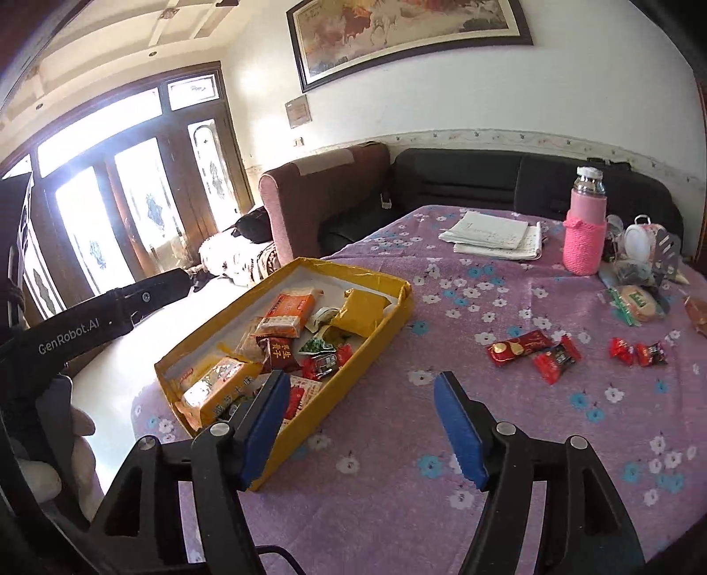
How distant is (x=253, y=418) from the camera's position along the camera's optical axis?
0.082m

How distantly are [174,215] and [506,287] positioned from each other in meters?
3.368

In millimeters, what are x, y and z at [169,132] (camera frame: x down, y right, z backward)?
(-1974, -2203, -2091)

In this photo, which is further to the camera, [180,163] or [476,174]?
[180,163]

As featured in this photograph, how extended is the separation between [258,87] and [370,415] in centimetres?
340.3

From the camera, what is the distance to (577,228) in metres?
0.339

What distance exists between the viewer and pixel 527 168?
116.2cm

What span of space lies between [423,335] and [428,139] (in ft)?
5.902

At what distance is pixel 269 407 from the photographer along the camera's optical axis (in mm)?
92

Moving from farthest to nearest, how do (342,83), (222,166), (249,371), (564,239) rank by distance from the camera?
1. (222,166)
2. (342,83)
3. (564,239)
4. (249,371)

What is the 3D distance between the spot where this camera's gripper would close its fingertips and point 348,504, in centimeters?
14.6

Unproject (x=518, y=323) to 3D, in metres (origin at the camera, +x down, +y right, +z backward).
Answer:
(0.027, 0.213, -0.322)

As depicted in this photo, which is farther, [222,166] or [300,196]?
[222,166]

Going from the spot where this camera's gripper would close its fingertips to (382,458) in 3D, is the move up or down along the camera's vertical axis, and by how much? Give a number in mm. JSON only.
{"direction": "down", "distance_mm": 105}

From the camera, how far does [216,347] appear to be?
1.176ft

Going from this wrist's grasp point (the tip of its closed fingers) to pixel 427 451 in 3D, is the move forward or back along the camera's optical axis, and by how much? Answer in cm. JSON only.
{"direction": "forward", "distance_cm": 8.9}

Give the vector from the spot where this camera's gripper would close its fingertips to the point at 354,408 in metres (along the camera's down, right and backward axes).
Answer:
(0.074, -0.007, -0.144)

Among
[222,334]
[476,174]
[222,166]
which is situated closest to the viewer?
[222,334]

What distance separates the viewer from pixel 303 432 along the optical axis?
238mm

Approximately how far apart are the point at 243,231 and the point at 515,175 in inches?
76.70

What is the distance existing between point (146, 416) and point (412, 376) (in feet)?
1.239

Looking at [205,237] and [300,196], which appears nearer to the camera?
[300,196]

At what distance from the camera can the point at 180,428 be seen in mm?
262

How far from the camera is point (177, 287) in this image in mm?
134

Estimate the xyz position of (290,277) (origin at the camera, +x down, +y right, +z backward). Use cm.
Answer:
(-4.8, -12.4, -47.5)

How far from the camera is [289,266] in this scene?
18.42 inches

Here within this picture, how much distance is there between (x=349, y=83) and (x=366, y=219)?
1298mm
